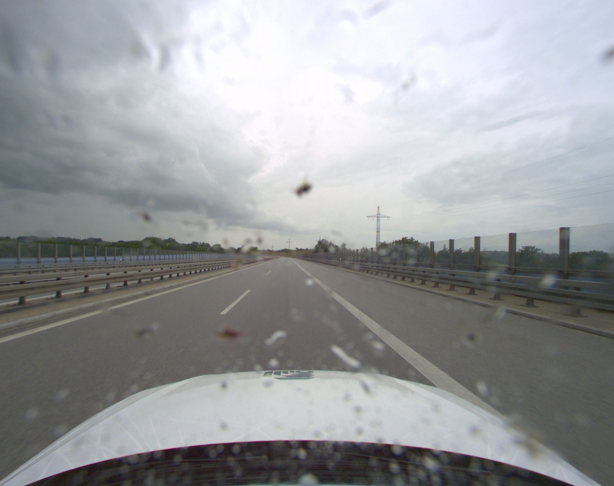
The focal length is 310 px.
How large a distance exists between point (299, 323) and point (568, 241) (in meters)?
8.07

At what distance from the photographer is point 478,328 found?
21.4 ft

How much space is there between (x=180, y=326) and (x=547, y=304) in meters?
9.83

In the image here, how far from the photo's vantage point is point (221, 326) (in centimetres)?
658

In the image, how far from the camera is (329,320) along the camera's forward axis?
7187mm

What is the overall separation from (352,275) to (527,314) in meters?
15.9

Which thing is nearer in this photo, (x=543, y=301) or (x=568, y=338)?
(x=568, y=338)

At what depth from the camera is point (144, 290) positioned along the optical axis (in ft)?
42.1

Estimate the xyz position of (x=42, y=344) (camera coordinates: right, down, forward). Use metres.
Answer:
(-4.76, 1.79, 5.08)

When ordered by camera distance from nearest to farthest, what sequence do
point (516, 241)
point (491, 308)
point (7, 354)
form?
1. point (7, 354)
2. point (491, 308)
3. point (516, 241)

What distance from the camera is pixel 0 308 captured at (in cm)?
727

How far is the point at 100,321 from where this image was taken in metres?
7.06

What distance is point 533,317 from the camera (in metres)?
7.55

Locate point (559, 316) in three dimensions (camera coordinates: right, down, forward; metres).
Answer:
(5.72, 1.67, 7.41)

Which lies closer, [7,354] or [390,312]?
[7,354]

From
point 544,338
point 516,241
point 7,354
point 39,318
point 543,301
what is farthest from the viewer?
point 516,241

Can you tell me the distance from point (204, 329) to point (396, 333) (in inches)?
155

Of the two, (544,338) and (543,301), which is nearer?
(544,338)

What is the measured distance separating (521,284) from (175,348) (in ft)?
29.6

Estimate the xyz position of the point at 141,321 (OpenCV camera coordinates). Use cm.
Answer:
(-401, 186, 702)

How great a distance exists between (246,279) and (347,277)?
6997 millimetres

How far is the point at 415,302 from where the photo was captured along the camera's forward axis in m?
9.95

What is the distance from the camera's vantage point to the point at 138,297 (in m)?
11.2
